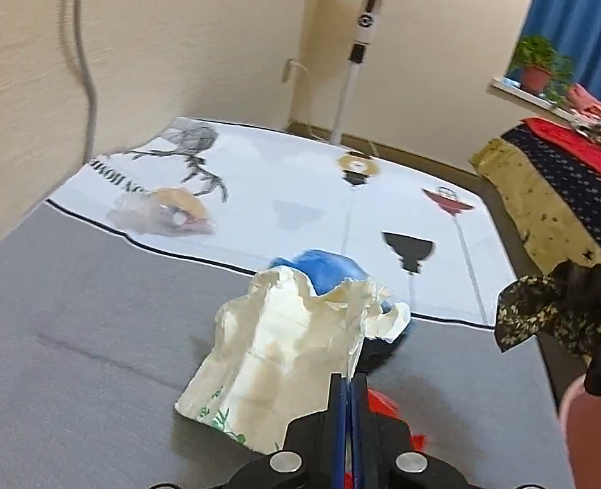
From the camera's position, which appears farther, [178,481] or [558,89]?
[558,89]

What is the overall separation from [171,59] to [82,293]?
14.62 inches

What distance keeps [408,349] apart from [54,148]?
0.363 metres

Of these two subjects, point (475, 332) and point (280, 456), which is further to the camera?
point (475, 332)

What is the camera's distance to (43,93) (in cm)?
27.2

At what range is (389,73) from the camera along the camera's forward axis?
1.401 meters

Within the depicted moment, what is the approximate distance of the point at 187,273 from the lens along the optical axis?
0.987 ft

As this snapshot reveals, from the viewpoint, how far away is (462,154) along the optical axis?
153.1cm

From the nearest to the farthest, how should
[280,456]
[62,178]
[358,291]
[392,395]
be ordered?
[280,456] → [358,291] → [392,395] → [62,178]

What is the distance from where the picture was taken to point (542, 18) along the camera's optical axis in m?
1.589

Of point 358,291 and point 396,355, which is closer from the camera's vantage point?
point 358,291

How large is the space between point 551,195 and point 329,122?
1.017 m

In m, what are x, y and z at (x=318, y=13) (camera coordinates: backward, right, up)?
(-1.333, 0.044, 0.900)

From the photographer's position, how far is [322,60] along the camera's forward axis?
56.16 inches

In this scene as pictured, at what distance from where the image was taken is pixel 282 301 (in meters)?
0.165

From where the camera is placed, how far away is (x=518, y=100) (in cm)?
136.2

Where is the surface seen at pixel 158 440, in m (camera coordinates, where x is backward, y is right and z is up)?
(-0.182, -0.079, -0.102)

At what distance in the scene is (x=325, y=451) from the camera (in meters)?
0.080

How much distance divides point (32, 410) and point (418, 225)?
0.410 m

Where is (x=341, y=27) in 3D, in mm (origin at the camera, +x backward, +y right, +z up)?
(-1349, 133, 846)

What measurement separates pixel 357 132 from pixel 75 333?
4.818ft

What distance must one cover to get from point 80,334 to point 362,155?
0.445 metres

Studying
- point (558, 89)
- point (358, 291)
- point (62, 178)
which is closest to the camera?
point (358, 291)
